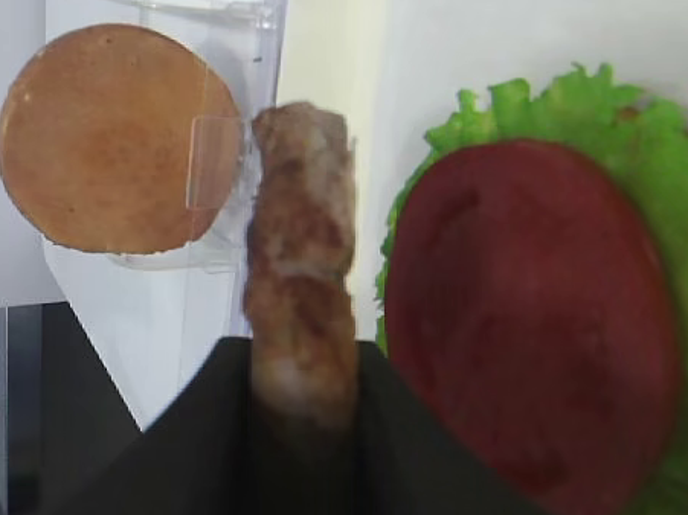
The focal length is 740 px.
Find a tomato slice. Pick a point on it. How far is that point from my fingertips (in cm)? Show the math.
Where the fingertips would meet: at (303, 377), depth ≈ 12.2 cm
Tomato slice: at (531, 310), depth ≈ 14.6 cm
Ahead = object depth - fingertip depth = 14.6 - 12.2 = 2.4 cm
Right of the fingertips ≈ 4.5 cm
Down from the fingertips ≈ -0.9 cm
Straight-line distance = √(ahead² + right² + down²) = √(2.4² + 4.5² + (-0.9)²) = 5.2 cm
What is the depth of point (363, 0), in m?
0.237
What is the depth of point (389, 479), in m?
0.078
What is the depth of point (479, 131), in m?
0.168
